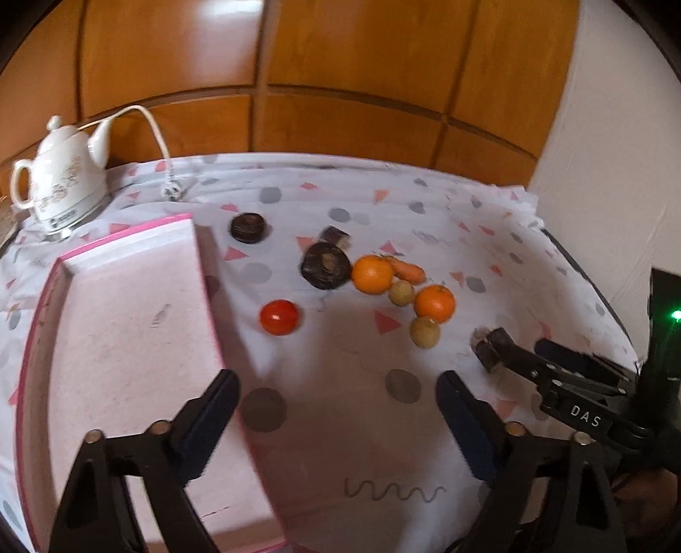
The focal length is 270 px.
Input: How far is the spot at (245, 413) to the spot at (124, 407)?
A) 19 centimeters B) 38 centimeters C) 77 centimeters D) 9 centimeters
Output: D) 9 centimeters
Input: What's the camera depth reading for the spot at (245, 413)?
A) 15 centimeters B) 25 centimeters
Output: A) 15 centimeters
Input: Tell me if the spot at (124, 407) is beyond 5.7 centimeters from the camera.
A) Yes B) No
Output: A) Yes
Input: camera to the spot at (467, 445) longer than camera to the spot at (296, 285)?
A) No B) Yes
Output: A) No
